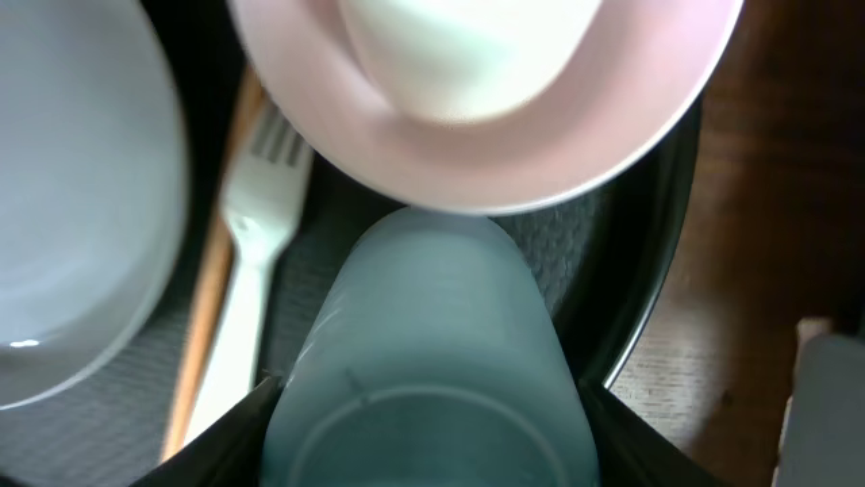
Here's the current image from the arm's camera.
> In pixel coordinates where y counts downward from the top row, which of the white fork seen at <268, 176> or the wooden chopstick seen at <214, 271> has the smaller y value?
the white fork
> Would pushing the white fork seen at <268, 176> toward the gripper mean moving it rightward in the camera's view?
yes
